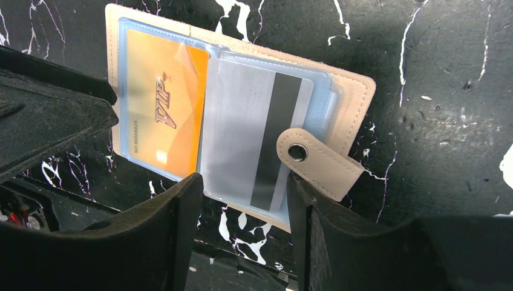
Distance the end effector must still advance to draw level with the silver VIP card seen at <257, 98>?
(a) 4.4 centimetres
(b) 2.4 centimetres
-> (b)
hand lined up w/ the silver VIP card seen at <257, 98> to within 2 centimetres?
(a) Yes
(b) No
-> (b)
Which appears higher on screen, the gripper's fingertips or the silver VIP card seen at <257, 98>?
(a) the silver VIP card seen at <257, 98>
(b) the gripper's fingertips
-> (a)
